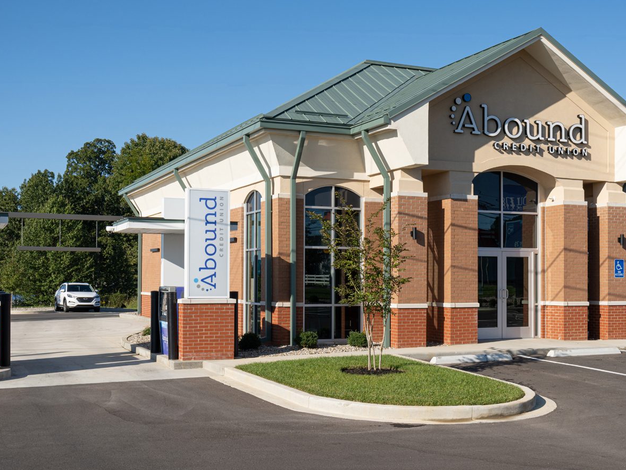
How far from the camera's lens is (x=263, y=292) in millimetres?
19551

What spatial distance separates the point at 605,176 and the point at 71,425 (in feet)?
50.6

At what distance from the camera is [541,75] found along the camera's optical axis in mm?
20351

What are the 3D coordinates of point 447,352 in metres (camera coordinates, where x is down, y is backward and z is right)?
(2.57, -17.58, 2.94)

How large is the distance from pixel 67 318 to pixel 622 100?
2608 centimetres

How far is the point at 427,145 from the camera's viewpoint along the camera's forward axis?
720 inches

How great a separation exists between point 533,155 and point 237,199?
7850 millimetres

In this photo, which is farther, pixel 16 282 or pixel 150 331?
pixel 16 282

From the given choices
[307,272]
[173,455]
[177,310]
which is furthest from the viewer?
[307,272]

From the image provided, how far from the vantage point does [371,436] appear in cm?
996

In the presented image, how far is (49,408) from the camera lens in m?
12.0

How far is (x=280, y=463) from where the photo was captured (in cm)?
844

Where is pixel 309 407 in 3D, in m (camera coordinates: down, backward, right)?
(2.51, -11.82, -0.04)

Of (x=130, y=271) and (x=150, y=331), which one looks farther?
(x=130, y=271)

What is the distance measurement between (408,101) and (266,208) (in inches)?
168

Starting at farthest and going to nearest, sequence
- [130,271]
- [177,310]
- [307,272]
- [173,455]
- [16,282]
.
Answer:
[130,271]
[16,282]
[307,272]
[177,310]
[173,455]

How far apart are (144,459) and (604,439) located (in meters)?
5.42

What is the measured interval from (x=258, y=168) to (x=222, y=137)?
2977 millimetres

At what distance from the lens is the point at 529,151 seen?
65.9ft

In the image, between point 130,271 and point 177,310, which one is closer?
point 177,310

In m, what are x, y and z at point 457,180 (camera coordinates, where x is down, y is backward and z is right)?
(-1.30, -19.11, 3.43)

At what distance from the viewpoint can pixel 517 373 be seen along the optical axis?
1510cm

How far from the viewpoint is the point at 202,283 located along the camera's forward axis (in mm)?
16147
